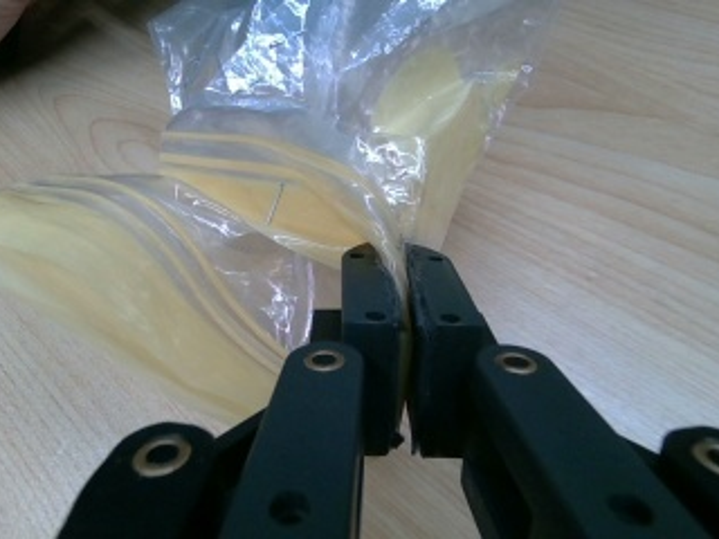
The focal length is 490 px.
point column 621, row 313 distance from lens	14.1 cm
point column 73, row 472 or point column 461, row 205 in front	point column 73, row 472
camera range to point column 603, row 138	17.7 cm
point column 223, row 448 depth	6.1 cm
